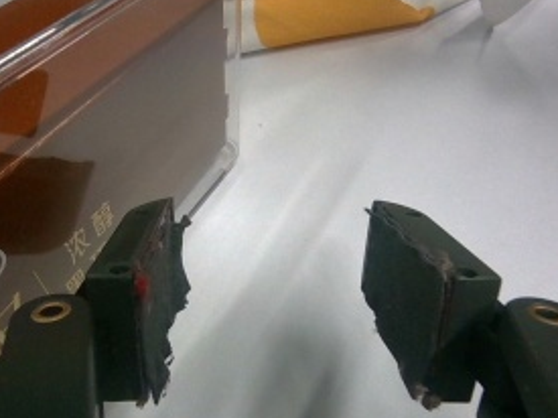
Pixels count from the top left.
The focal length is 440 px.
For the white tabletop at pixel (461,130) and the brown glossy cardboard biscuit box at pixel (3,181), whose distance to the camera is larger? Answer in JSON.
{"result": "white tabletop"}
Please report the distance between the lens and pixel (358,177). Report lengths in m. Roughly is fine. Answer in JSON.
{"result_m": 0.16}
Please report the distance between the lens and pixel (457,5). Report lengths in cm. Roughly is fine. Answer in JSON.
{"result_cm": 25}
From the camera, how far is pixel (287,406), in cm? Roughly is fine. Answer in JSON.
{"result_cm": 11}
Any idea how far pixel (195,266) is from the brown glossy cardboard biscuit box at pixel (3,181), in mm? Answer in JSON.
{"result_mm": 68}
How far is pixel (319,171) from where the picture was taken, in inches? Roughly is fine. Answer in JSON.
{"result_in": 6}
